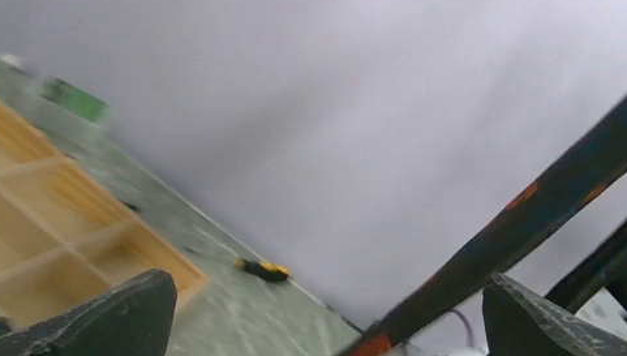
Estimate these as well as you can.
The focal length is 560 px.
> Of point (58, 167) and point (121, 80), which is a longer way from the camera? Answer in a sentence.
I'd go with point (121, 80).
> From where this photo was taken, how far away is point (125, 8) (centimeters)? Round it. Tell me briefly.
Somewhere near 86 centimetres.
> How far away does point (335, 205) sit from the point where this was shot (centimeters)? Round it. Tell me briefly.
Approximately 85 centimetres.
